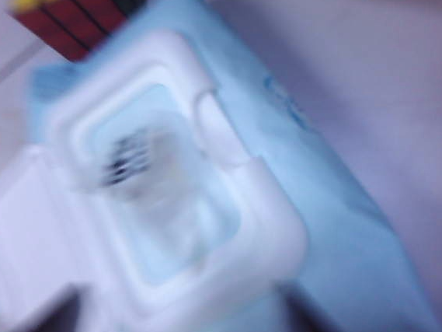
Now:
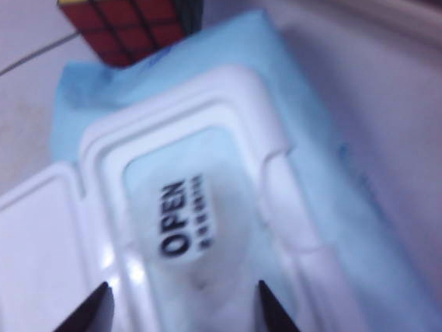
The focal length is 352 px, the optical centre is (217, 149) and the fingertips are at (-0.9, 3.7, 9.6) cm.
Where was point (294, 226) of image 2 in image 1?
[226, 149]
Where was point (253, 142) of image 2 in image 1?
[183, 89]
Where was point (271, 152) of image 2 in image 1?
[197, 93]
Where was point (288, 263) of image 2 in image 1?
[226, 179]
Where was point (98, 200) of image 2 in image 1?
[66, 165]
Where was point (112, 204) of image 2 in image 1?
[78, 166]
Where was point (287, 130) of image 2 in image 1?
[212, 74]
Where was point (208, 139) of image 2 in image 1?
[149, 96]
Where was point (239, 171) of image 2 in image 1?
[175, 115]
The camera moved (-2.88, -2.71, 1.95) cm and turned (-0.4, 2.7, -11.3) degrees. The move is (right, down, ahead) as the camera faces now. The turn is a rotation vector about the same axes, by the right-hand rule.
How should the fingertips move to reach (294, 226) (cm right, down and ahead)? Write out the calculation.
In image 1: (226, 149)
Lens distortion: small
Without the rotation = (226, 149) rotated by (0.4, -2.7, 11.3) degrees = (210, 147)
Parallax in x = 210 - 294 = -84 px
Pixels from centre = 210 - 217 = -7 px
Depth = (focal length · move right - pixels from centre · move ahead) / parallax = (352 · (-2.88) - (-7) · 1.95) / (-84) = (-1013.76 - (-13.65)) / (-84) = -1000.11 / (-84) = 11.9 cm
Right of the camera = (x - centre x) · depth / focal length = (294 - 217) · 11.9 / 352 = 2.6 cm
Down from the camera = (y - centre y) · depth / focal length = (226 - 149) · 11.9 / 352 = 2.6 cm
Offset = (right, down, depth) - fingertips = (2.6, 2.6, 11.9) - (-0.9, 3.7, 9.6) = (3.5, -1.1, 2.3) cm
Would closing now pinch that exact spot? no
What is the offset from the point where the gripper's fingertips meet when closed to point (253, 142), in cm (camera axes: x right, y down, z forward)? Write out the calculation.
In image 1: (183, 89)
Lens distortion: small
Without the rotation = (183, 89) rotated by (0.4, -2.7, 11.3) degrees = (179, 79)
Parallax in x = 179 - 253 = -74 px
Pixels from centre = 179 - 217 = -38 px
Depth = (focal length · move right - pixels from centre · move ahead) / parallax = (352 · (-2.88) - (-38) · 1.95) / (-74) = (-1013.76 - (-74.1)) / (-74) = -939.66 / (-74) = 12.7 cm
Right of the camera = (x - centre x) · depth / focal length = (253 - 217) · 12.7 / 352 = 1.3 cm
Down from the camera = (y - centre y) · depth / focal length = (142 - 149) · 12.7 / 352 = -0.3 cm
Offset = (right, down, depth) - fingertips = (1.3, -0.3, 12.7) - (-0.9, 3.7, 9.6) = (2.2, -4.0, 3.1) cm
Would closing now pinch that exact spot? no
